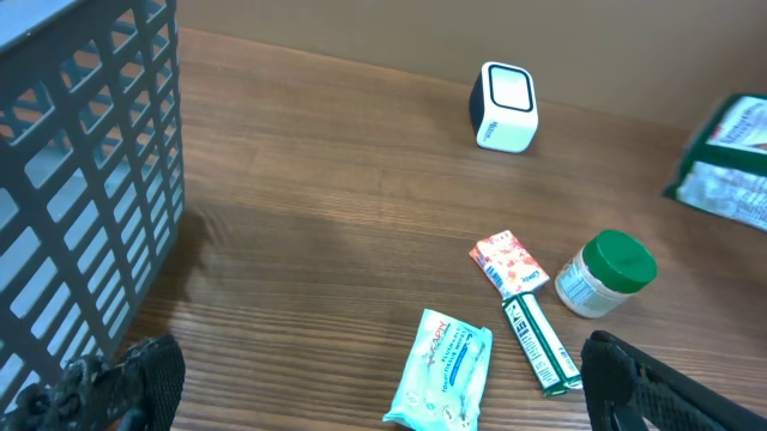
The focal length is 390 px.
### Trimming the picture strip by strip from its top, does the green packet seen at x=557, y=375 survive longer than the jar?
yes

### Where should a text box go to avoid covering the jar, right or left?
left

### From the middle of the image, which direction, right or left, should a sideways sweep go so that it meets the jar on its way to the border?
right

